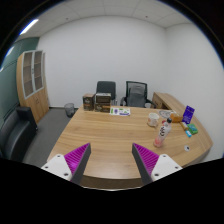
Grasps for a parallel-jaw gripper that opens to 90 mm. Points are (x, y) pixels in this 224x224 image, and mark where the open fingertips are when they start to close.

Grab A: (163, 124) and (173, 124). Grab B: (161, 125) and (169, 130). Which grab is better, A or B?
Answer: A

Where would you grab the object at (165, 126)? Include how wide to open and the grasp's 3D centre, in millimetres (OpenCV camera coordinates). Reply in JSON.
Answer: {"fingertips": [[163, 122], [171, 126]], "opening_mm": 57, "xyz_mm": [303, 69, 408]}

